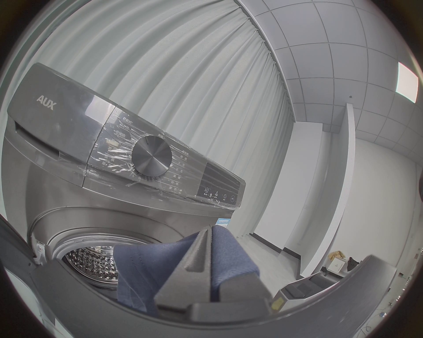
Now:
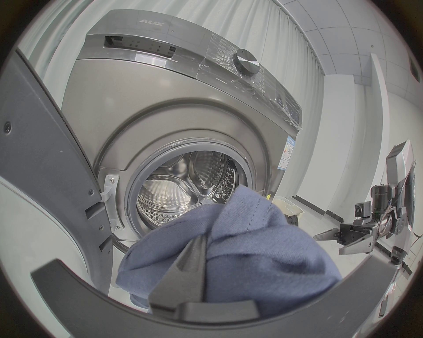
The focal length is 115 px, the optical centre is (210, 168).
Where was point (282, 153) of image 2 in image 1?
hidden
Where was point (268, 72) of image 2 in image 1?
[196, 156]
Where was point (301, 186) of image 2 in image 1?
[259, 224]
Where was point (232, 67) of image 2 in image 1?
[127, 168]
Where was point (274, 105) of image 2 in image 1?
[194, 199]
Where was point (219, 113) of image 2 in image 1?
[117, 215]
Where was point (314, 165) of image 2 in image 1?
[272, 205]
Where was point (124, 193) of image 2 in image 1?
moved
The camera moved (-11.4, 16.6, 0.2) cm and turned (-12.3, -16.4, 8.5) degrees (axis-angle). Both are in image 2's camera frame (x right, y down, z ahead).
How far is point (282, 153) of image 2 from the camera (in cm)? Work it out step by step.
Match in image 1: hidden, so can't triangulate
Depth ≈ 32.1 cm
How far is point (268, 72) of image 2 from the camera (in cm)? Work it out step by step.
Match in image 1: (196, 156)
Lens distortion: too large to triangulate
Depth ≈ 21.3 cm
